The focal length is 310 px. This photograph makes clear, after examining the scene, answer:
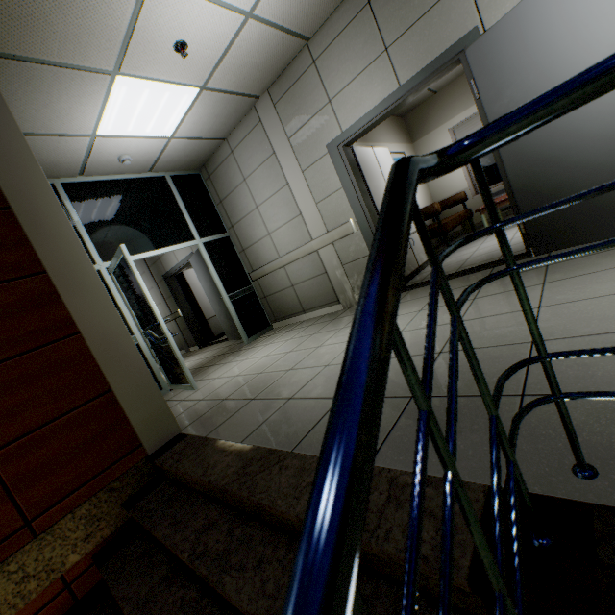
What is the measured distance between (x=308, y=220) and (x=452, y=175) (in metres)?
5.09

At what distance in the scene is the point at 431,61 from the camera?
3049mm

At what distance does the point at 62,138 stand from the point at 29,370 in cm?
286

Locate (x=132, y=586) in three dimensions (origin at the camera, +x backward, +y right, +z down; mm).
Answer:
(-1691, -965, 1535)

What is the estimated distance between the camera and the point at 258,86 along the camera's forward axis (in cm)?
411

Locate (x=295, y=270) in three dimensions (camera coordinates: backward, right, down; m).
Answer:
(-5.23, -0.20, -0.63)

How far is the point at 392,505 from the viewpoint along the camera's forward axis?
1043 millimetres

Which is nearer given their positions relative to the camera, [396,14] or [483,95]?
[483,95]

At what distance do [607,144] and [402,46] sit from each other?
212cm

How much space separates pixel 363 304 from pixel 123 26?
3.55 meters

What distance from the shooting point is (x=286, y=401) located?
90.8 inches

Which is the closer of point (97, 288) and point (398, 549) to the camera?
point (398, 549)

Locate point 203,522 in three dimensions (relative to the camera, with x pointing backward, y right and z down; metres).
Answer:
(-1.67, -0.57, 1.17)

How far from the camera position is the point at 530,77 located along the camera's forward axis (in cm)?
254

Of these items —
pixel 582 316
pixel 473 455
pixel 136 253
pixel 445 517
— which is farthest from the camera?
pixel 136 253

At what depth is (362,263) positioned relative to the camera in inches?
173

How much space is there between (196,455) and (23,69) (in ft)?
11.2

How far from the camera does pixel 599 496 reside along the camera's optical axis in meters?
0.80

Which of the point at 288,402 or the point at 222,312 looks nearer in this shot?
the point at 288,402

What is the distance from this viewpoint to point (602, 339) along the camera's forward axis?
4.63 ft

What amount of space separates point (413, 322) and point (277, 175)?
3.24 meters

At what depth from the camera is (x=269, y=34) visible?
3.32 meters

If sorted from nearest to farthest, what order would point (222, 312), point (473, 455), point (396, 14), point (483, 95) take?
point (473, 455) < point (483, 95) < point (396, 14) < point (222, 312)
